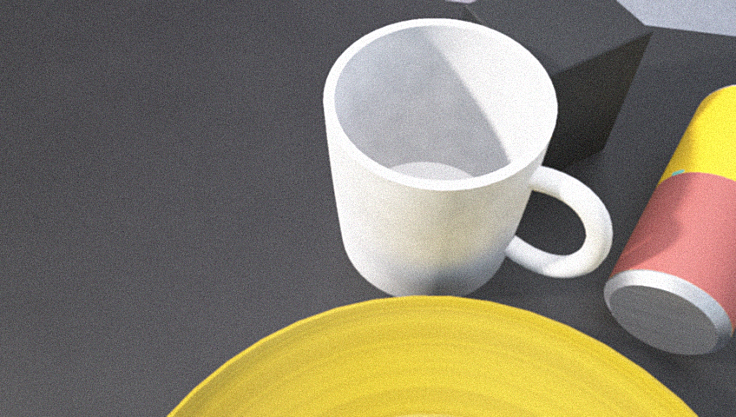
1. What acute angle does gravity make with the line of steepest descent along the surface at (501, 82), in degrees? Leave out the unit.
1
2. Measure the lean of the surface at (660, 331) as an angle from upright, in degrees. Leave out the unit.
0
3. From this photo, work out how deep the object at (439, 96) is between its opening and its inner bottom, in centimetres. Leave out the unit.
9.1
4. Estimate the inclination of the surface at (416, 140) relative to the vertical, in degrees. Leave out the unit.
3
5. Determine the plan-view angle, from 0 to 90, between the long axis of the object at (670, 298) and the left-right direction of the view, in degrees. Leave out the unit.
57
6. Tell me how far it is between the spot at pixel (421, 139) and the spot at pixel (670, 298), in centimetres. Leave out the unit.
14.2
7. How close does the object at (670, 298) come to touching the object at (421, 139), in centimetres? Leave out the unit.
1.0
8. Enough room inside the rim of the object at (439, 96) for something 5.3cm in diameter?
Yes
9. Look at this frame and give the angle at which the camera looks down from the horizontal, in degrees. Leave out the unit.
55
